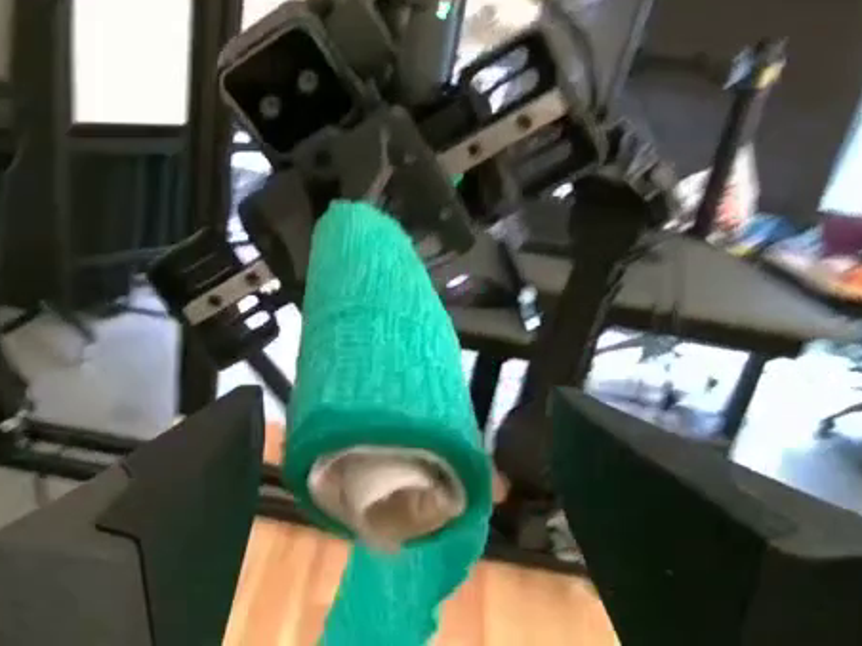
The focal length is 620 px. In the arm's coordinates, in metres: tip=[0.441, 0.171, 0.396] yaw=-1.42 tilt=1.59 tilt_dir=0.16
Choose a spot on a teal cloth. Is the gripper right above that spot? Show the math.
Teal cloth: pixel (380, 391)
Going straight down, the gripper lands at: (410, 409)
Gap right in the image ≈ -0.007 m
Gap up in the image ≈ -0.013 m (measured in the arm's xy plane; from this camera angle, the point appears above the landing spot)
Image right, in the arm's axes = (cos(yaw), sin(yaw)) = (cos(-1.42), sin(-1.42)) = (0.150, -0.989)
Image up, in the arm's axes = (-sin(yaw), cos(yaw)) = (0.989, 0.150)
Move = gap right * image right + gap up * image up = -0.007 * (0.150, -0.989) + (-0.013) * (0.989, 0.150) = (-0.014, 0.005) m
Target = tip + move = (0.441, 0.171) + (-0.014, 0.005) = (0.427, 0.176) m
Length of the move = sqrt((-0.014)^2 + 0.005^2) = 0.015 m
Lined up (within 0.02 m)? 0.015 < 0.02, so yes
